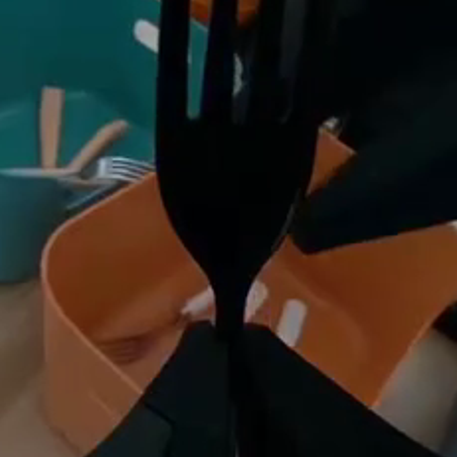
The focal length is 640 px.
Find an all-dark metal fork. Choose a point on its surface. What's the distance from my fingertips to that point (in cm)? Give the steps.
Where the fingertips would meet: at (239, 361), depth ≈ 11.0 cm
All-dark metal fork: at (236, 151), depth ≈ 9.5 cm
Ahead = object depth - fingertip depth = 9.5 - 11.0 = -1.5 cm
Right of the fingertips ≈ -0.2 cm
Down from the fingertips ≈ -3.4 cm
Total distance = sqrt(ahead^2 + right^2 + down^2) = sqrt((-1.5)^2 + (-0.2)^2 + (-3.4)^2) = 3.7 cm
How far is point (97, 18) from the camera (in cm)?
56.7
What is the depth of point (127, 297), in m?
0.43
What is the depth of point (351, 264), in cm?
49.6
